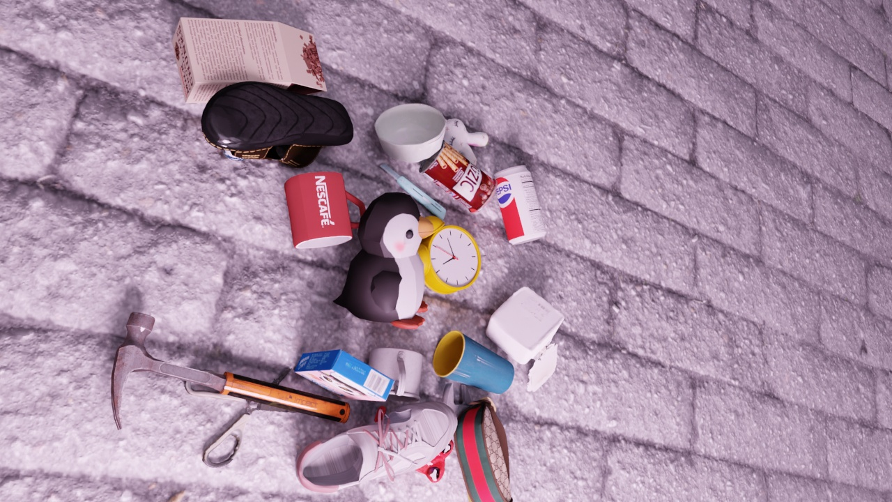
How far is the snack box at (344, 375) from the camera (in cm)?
87.3
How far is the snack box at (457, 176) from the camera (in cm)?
110.0
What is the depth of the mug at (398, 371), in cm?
94.1
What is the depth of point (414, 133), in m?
1.028
